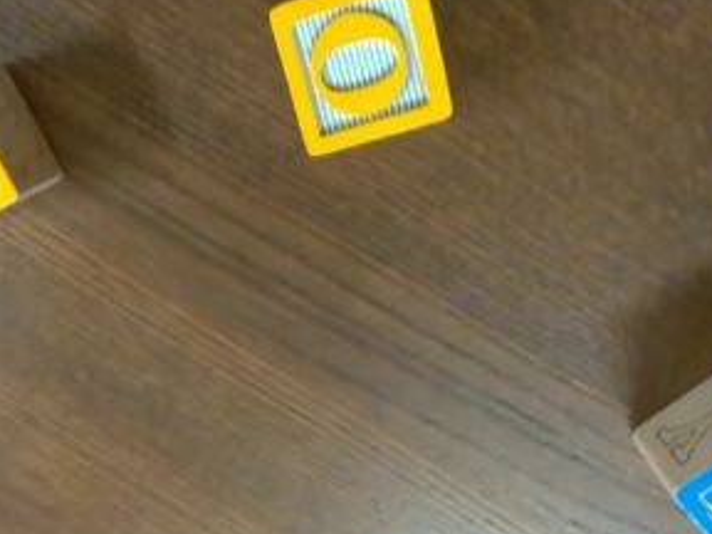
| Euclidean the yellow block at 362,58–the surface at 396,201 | 4.6 centimeters |
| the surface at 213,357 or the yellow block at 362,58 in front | the yellow block at 362,58 |
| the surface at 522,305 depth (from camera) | 20.7 centimeters |
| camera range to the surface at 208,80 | 19.2 centimeters |
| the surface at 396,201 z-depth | 20.0 centimeters |
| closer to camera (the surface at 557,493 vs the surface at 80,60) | the surface at 80,60 |
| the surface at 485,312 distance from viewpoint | 20.8 centimeters |
